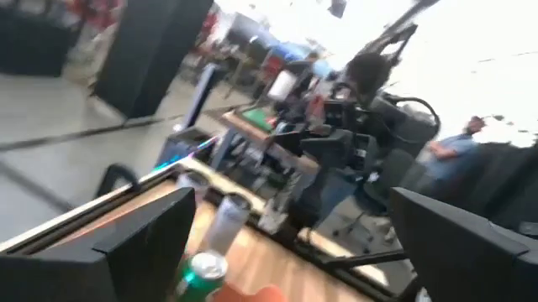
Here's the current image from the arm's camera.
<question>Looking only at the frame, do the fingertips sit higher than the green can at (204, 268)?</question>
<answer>yes</answer>
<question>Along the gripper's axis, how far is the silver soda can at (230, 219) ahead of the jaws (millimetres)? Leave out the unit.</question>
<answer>336</answer>
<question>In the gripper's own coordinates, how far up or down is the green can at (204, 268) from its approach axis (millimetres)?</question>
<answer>down: 221</answer>
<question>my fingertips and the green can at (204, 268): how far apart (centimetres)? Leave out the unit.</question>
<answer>31.4</answer>
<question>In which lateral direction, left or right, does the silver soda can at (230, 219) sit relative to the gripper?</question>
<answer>left</answer>
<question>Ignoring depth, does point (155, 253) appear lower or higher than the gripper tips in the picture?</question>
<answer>lower</answer>
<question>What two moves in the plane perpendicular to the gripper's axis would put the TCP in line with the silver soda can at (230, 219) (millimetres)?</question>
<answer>left: 85, down: 232</answer>
